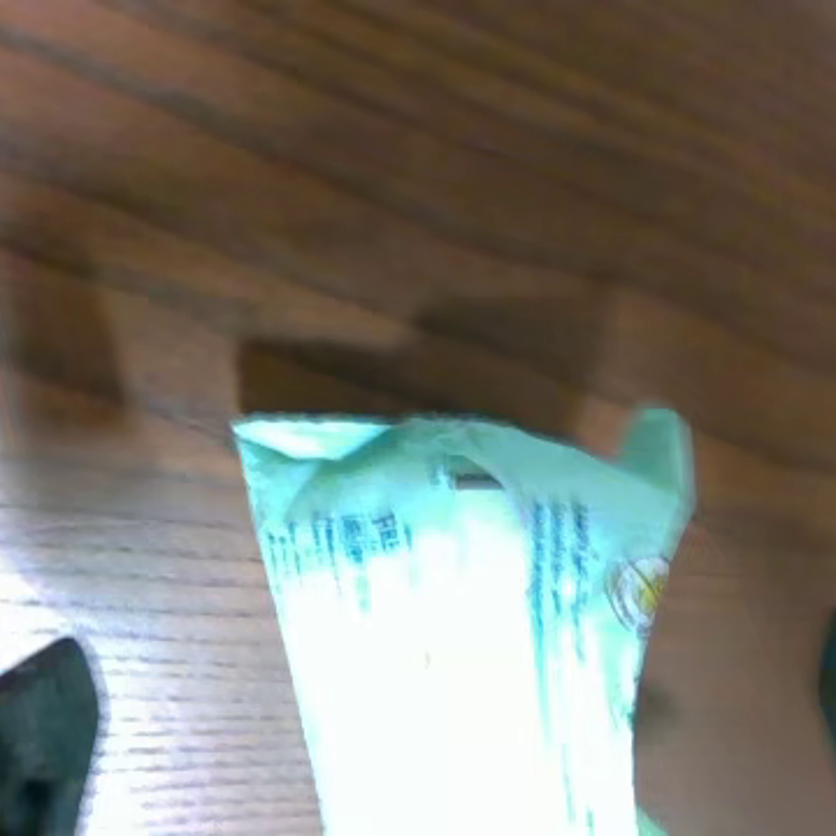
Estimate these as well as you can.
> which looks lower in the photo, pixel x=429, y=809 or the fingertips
pixel x=429, y=809
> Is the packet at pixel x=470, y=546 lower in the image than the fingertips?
no
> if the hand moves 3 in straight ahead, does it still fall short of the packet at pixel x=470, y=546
no
